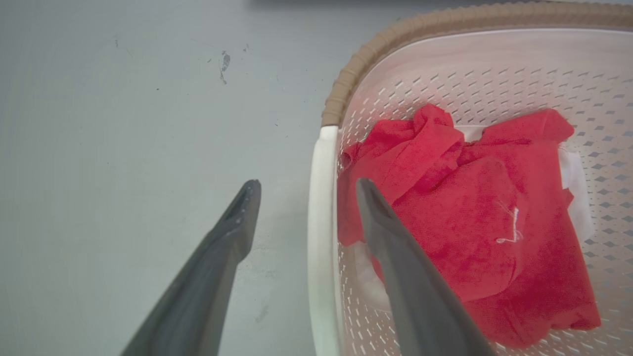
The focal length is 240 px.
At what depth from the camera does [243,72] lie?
0.306 meters

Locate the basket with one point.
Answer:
(356, 64)

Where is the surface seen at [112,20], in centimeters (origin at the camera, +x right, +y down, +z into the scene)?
(-29.4, -21.7, 33.5)

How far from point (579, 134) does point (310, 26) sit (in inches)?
12.35

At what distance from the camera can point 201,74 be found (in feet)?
1.020

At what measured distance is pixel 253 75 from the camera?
0.998 feet

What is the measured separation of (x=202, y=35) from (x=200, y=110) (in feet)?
0.369

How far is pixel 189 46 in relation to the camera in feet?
1.048

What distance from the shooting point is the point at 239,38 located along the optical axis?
1.034ft

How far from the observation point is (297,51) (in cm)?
30.4

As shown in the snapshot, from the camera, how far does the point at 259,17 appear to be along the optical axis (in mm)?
315

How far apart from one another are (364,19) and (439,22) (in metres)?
0.184

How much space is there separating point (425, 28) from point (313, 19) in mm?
203

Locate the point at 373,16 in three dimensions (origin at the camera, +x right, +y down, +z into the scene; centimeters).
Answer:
(7.3, -19.4, 30.2)

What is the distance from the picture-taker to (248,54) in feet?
1.020
